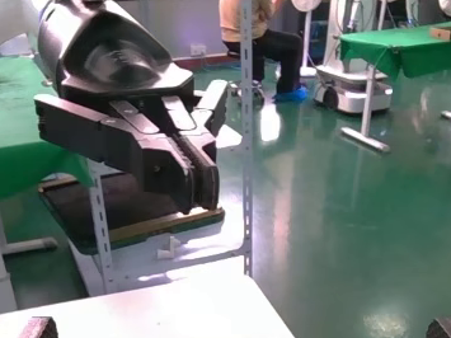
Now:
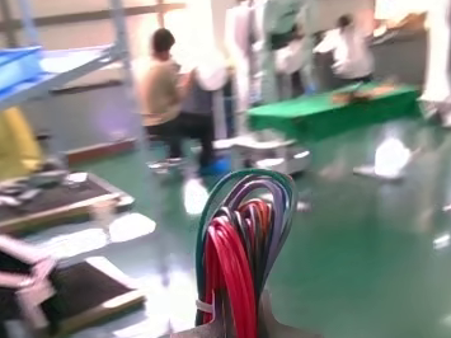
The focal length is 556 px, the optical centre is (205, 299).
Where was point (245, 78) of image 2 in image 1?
[343, 0]
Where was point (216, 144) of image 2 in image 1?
[301, 70]
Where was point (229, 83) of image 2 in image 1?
[323, 4]
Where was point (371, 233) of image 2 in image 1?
[450, 182]
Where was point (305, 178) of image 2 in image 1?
[385, 118]
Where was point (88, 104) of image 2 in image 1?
[174, 13]
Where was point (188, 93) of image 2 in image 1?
[277, 11]
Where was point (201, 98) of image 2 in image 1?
[290, 18]
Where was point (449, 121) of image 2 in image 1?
out of view
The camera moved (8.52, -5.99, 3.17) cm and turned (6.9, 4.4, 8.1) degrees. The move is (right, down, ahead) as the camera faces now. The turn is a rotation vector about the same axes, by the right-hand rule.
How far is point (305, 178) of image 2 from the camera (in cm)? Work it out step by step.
Same point in image 1: (385, 118)
Lens distortion: small
With the camera's turn undone = (385, 118) rotated by (-6.9, -4.4, -8.1) degrees = (313, 173)
Parallax in x = 313 − 305 = 8 px, too small to triangulate
Depth by eye ≈ 455.7 cm
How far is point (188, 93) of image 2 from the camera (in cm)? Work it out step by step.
Same point in image 1: (277, 11)
Lens distortion: small
With the camera's turn undone = (277, 11) rotated by (-6.9, -4.4, -8.1) degrees = (197, 88)
Parallax in x = 197 − 188 = 9 px, too small to triangulate
Depth by eye ≈ 492.1 cm
